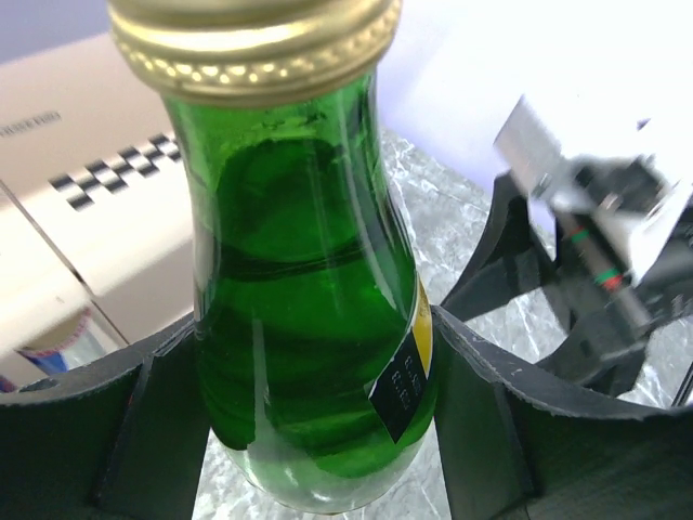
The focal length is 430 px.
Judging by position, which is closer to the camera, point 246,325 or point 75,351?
point 246,325

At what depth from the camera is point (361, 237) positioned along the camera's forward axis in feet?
0.259

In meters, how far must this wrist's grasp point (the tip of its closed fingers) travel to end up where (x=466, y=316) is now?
0.163

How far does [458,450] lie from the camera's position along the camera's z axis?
0.346 feet

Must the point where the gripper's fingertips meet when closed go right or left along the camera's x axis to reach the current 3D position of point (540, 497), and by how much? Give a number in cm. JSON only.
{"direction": "right", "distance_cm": 3.7}

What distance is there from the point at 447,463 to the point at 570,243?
12.5cm

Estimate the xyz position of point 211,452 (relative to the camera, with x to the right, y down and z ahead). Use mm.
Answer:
(-127, 181, 401)

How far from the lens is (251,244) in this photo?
2.91 inches

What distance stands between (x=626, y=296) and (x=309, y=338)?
0.476ft

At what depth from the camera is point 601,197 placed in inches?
5.72

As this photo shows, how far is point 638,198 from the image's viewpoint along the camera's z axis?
0.475ft

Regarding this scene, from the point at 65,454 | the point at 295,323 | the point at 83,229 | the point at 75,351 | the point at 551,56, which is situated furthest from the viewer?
the point at 551,56

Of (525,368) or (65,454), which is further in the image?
(525,368)

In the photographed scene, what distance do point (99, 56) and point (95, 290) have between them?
9.74 inches

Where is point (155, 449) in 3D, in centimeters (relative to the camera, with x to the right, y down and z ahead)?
(-4.1, 4.0, 9.0)

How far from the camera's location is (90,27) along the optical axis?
47.3 centimetres

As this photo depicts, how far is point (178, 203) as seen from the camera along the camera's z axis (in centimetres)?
28.2

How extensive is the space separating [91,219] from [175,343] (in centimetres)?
21.0

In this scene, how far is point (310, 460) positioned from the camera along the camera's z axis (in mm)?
99

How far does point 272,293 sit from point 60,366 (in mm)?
306

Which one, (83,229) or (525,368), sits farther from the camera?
(83,229)

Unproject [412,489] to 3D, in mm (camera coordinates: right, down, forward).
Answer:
(63, 213, 395)

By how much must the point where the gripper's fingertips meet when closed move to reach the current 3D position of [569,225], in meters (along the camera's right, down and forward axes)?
(0.109, -0.035, 0.045)

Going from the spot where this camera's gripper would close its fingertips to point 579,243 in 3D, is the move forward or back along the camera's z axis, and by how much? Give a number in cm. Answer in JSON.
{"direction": "forward", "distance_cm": 3.6}

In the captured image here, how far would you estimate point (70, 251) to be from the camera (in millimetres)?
251

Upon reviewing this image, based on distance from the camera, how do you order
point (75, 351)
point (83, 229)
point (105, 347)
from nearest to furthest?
point (83, 229) → point (75, 351) → point (105, 347)

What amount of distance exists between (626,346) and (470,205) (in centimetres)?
50.0
